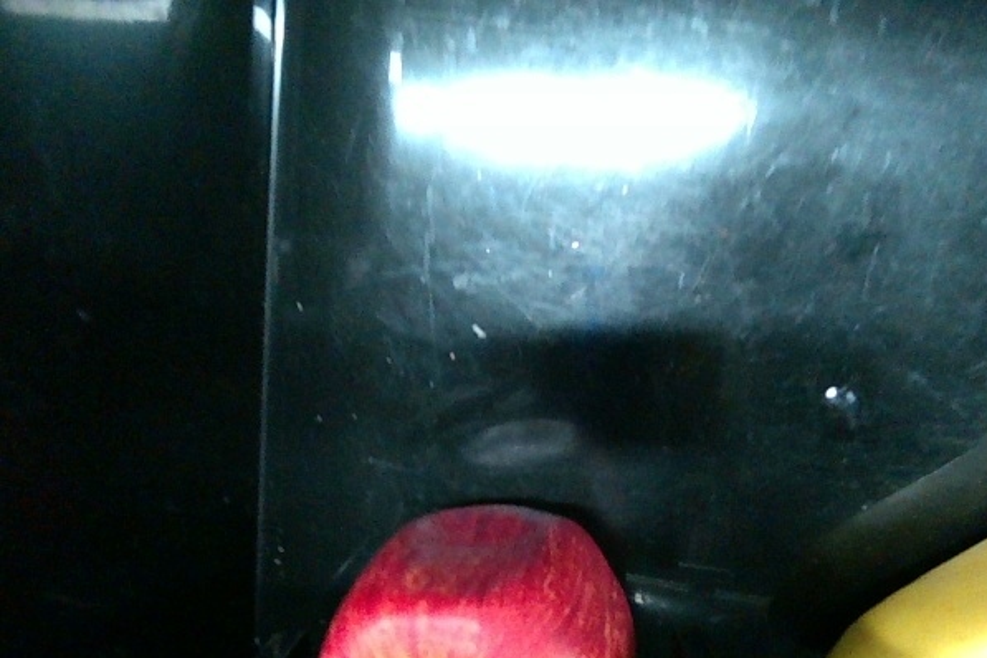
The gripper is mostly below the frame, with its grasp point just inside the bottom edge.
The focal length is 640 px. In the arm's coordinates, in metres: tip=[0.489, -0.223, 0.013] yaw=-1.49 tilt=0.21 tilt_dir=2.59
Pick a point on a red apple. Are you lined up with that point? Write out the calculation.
Red apple: at (476, 653)
Going straight down, the gripper lands at: (494, 646)
Offset right in the picture ≈ 0.005 m (measured in the arm's xy plane; from this camera angle, the point appears left of the landing spot)
Offset up in the picture ≈ 0.028 m
Picture right, in the arm's axes = (cos(yaw), sin(yaw)) = (cos(-1.49), sin(-1.49)) = (0.081, -0.997)
Picture up, in the arm's axes = (-sin(yaw), cos(yaw)) = (0.997, 0.081)
Move = offset right * picture right + offset up * picture up = 0.005 * (0.081, -0.997) + 0.028 * (0.997, 0.081) = (0.028, -0.003) m
Goal = tip + move = (0.489, -0.223) + (0.028, -0.003) = (0.517, -0.226) m
Length of the move = sqrt(0.028^2 + (-0.003)^2) = 0.028 m
Lined up (within 0.02 m)? 0.028 >= 0.02, so no
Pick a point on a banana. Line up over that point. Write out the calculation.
Banana: at (959, 647)
Going straight down, the gripper lands at: (494, 646)
Offset right in the picture ≈ 0.105 m
Offset up in the picture ≈ 0.013 m
Picture right, in the arm's axes = (cos(yaw), sin(yaw)) = (cos(-1.49), sin(-1.49)) = (0.081, -0.997)
Picture up, in the arm's axes = (-sin(yaw), cos(yaw)) = (0.997, 0.081)
Move = offset right * picture right + offset up * picture up = 0.105 * (0.081, -0.997) + 0.013 * (0.997, 0.081) = (0.021, -0.104) m
Goal = tip + move = (0.489, -0.223) + (0.021, -0.104) = (0.510, -0.327) m
Length of the move = sqrt(0.021^2 + (-0.104)^2) = 0.106 m
Lined up before the move (within 0.02 m)? 0.106 >= 0.02, so no
